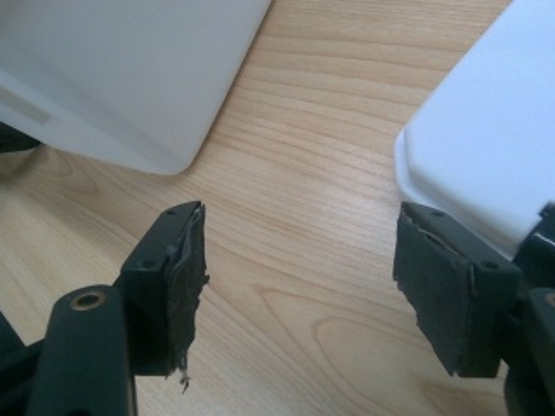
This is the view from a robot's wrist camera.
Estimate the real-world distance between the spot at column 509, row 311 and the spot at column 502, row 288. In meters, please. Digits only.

0.005

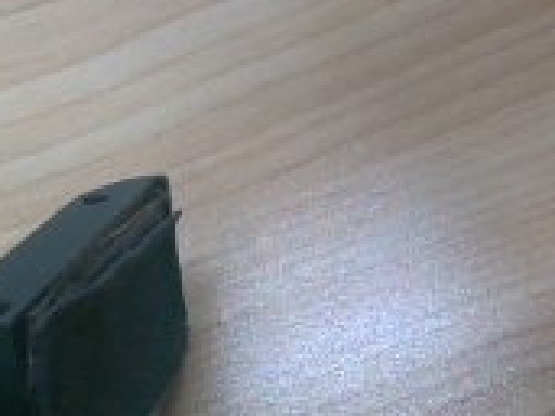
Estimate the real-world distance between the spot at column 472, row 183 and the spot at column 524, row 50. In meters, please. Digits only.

0.033

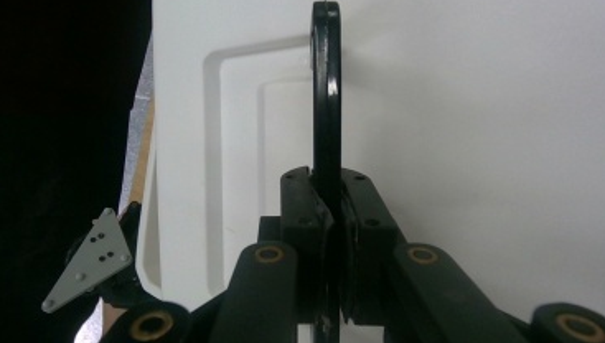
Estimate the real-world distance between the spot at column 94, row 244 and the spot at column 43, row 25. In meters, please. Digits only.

0.919

